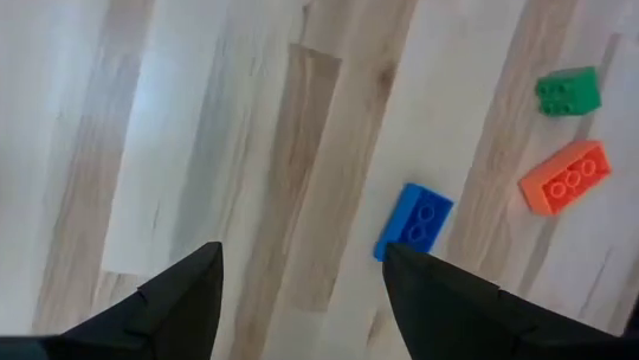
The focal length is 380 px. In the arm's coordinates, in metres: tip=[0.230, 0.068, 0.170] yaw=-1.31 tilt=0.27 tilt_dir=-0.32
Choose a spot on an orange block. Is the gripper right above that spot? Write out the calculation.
Orange block: pixel (562, 179)
Where the gripper would land: (247, 192)
Error right in the picture ~ 0.253 m
Error up in the picture ~ 0.007 m
Picture right, in the arm's axes = (cos(yaw), sin(yaw)) = (cos(-1.31), sin(-1.31)) = (0.258, -0.966)
Picture up, in the arm's axes = (-sin(yaw), cos(yaw)) = (0.966, 0.258)
Move = error right * picture right + error up * picture up = 0.253 * (0.258, -0.966) + 0.007 * (0.966, 0.258) = (0.072, -0.243) m
Target = tip + move = (0.230, 0.068) + (0.072, -0.243) = (0.302, -0.175) m
Length of the move = sqrt(0.072**2 + (-0.243)**2) = 0.253 m
Lined up (within 0.02 m)? 0.253 >= 0.02, so no
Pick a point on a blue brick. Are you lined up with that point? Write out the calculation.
Blue brick: pixel (423, 206)
Where the gripper would land: (247, 192)
Error right in the picture ~ 0.127 m
Error up in the picture ~ -0.011 m
Picture right, in the arm's axes = (cos(yaw), sin(yaw)) = (cos(-1.31), sin(-1.31)) = (0.258, -0.966)
Picture up, in the arm's axes = (-sin(yaw), cos(yaw)) = (0.966, 0.258)
Move = error right * picture right + error up * picture up = 0.127 * (0.258, -0.966) + (-0.011) * (0.966, 0.258) = (0.022, -0.126) m
Target = tip + move = (0.230, 0.068) + (0.022, -0.126) = (0.252, -0.058) m
Length of the move = sqrt(0.022**2 + (-0.126)**2) = 0.128 m
Lined up (within 0.02 m)? 0.128 >= 0.02, so no
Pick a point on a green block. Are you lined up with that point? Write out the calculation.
Green block: pixel (567, 91)
Where the gripper would land: (247, 192)
Error right in the picture ~ 0.238 m
Error up in the picture ~ 0.074 m
Picture right, in the arm's axes = (cos(yaw), sin(yaw)) = (cos(-1.31), sin(-1.31)) = (0.258, -0.966)
Picture up, in the arm's axes = (-sin(yaw), cos(yaw)) = (0.966, 0.258)
Move = error right * picture right + error up * picture up = 0.238 * (0.258, -0.966) + 0.074 * (0.966, 0.258) = (0.133, -0.211) m
Target = tip + move = (0.230, 0.068) + (0.133, -0.211) = (0.363, -0.143) m
Length of the move = sqrt(0.133**2 + (-0.211)**2) = 0.249 m
Lined up (within 0.02 m)? 0.249 >= 0.02, so no
